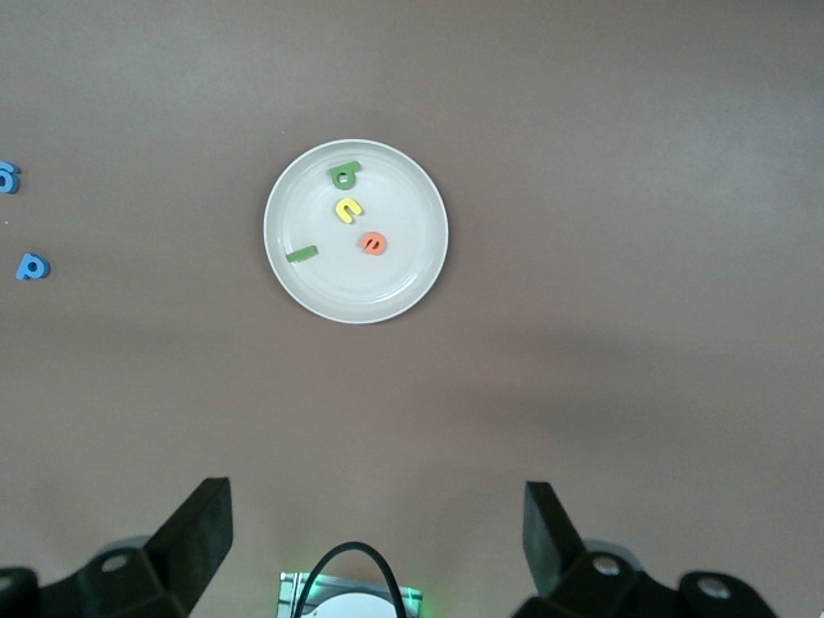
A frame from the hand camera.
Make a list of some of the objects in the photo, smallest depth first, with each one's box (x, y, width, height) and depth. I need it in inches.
1. blue letter: [0, 161, 19, 32], 21.0 in
2. yellow letter: [335, 197, 28, 27], 21.5 in
3. white plate: [264, 139, 184, 185], 22.1 in
4. blue letter: [15, 254, 35, 27], 22.1 in

